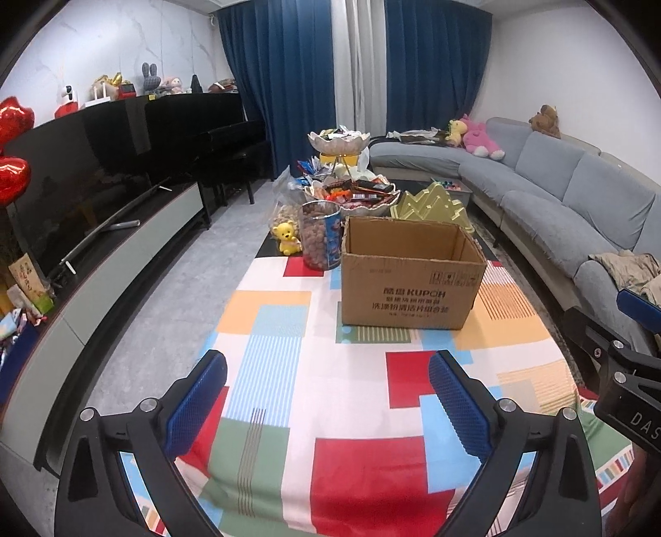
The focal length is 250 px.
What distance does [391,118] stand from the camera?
226.0cm

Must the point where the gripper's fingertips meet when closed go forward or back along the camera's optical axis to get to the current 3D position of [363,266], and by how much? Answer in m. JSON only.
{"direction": "forward", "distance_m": 0.239}

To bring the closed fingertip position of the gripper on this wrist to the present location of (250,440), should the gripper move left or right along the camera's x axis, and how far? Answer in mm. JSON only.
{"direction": "left", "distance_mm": 108}

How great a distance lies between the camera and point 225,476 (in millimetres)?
246

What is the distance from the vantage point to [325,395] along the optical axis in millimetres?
352

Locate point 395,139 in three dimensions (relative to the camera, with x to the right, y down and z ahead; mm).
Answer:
(621, -1291, 2011)

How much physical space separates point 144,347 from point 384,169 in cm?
202.7

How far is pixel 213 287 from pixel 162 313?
30.6 cm

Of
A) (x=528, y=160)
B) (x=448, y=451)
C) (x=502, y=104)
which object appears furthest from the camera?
(x=502, y=104)

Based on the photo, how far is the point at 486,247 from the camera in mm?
655

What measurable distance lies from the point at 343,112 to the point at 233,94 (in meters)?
1.19

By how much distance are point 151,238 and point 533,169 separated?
2677mm

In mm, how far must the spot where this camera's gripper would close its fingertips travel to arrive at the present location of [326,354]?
293

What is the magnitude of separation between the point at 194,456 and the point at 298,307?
340 mm

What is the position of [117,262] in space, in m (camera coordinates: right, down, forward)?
(-0.983, -0.084, 0.883)

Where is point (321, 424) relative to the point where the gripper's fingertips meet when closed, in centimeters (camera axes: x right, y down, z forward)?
(-0.9, 16.5, 18.5)

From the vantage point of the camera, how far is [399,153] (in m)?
1.80

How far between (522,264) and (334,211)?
131.3 cm

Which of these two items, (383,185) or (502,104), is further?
(502,104)

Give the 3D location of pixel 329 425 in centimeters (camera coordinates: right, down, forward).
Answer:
(0.3, 20.1, 31.3)

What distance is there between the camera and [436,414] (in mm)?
309

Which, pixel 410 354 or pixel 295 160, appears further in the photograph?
pixel 295 160

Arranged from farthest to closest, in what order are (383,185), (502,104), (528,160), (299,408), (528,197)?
1. (502,104)
2. (528,160)
3. (528,197)
4. (383,185)
5. (299,408)

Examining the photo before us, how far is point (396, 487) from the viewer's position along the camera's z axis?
232mm

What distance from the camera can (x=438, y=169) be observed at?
1.78m

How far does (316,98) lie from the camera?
6.958 ft

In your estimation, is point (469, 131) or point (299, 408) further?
point (469, 131)
